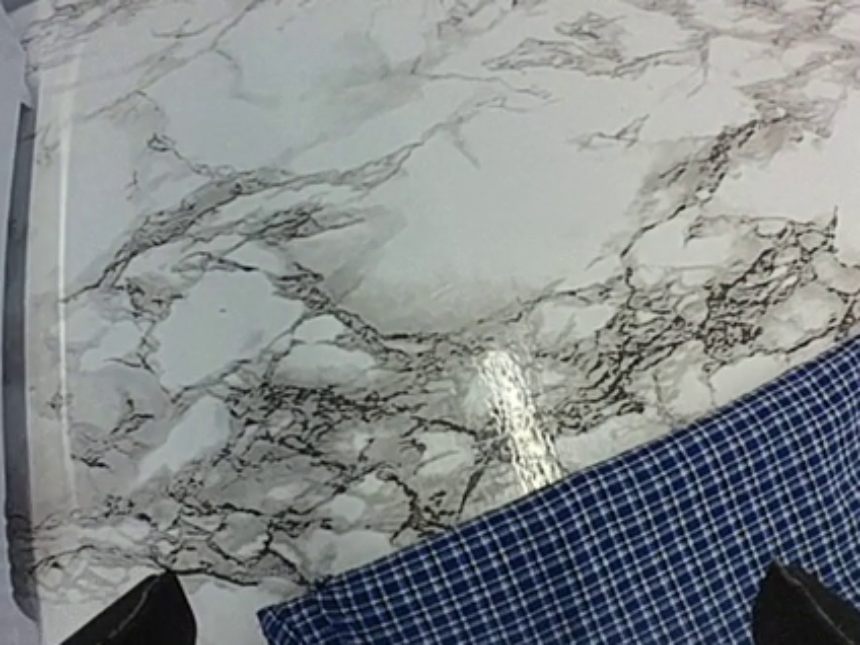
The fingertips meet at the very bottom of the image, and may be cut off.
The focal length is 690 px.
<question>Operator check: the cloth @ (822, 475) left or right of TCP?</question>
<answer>Right</answer>
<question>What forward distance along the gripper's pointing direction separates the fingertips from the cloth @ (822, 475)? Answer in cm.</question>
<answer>8.4cm</answer>
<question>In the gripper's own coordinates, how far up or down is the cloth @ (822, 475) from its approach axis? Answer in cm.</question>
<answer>5.4cm down</answer>
